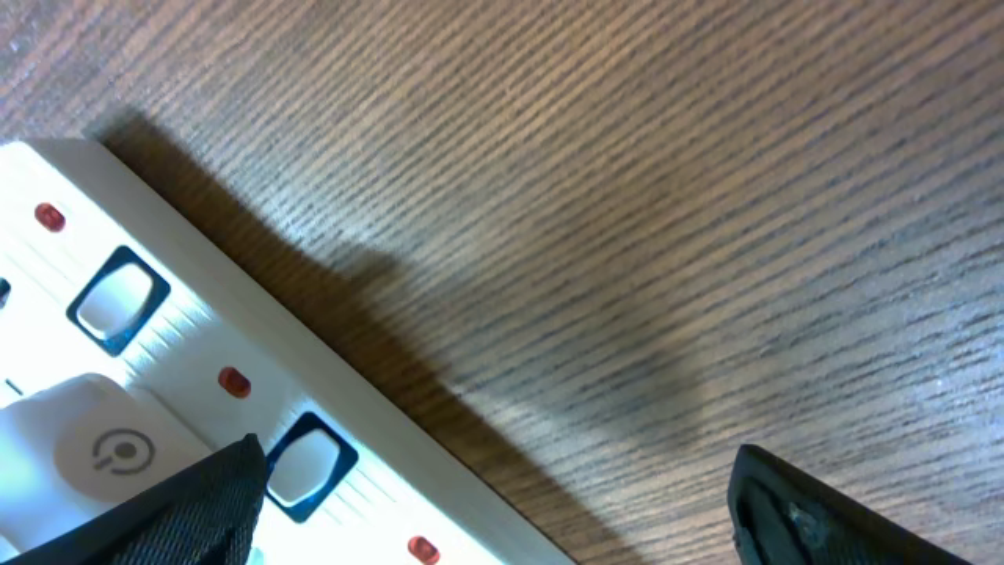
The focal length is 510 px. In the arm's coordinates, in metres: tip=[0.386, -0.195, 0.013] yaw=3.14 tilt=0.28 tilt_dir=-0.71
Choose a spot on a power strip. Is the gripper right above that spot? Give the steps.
Power strip: pixel (410, 512)
Spot straight below the gripper: (518, 410)
Offset right in the image ≈ -0.020 m
Offset up in the image ≈ -0.016 m
Image right, in the arm's axes = (cos(yaw), sin(yaw)) = (cos(3.14), sin(3.14)) = (-1.000, 0.002)
Image up, in the arm's axes = (-sin(yaw), cos(yaw)) = (-0.002, -1.000)
Move = offset right × image right + offset up × image up = -0.020 × (-1.000, 0.002) + (-0.016) × (-0.002, -1.000) = (0.020, 0.016) m
Goal = tip + move = (0.386, -0.195) + (0.020, 0.016) = (0.406, -0.179) m
Distance to move = √(0.020² + 0.016²) = 0.026 m
Lined up (within 0.02 m)? 0.026 ≥ 0.02, so no
